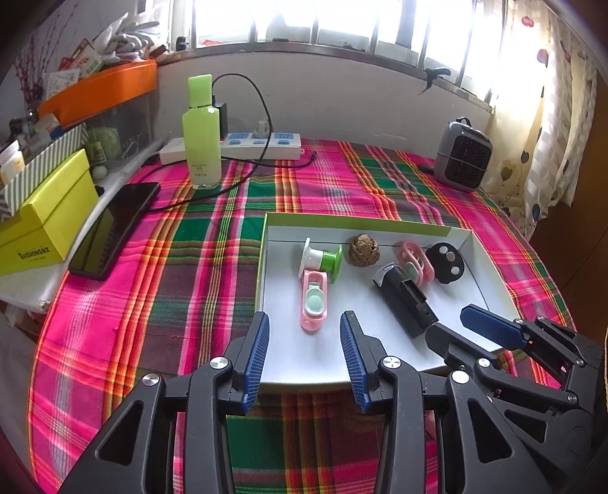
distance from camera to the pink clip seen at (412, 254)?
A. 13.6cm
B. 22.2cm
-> B. 22.2cm
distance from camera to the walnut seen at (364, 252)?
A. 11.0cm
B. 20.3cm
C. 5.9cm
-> B. 20.3cm
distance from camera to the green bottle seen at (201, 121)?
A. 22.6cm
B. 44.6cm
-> A. 22.6cm
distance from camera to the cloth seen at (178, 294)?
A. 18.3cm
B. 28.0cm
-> A. 18.3cm
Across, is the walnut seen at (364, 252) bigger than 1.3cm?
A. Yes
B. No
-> A. Yes
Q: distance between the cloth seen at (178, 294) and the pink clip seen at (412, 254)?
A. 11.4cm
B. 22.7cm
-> B. 22.7cm
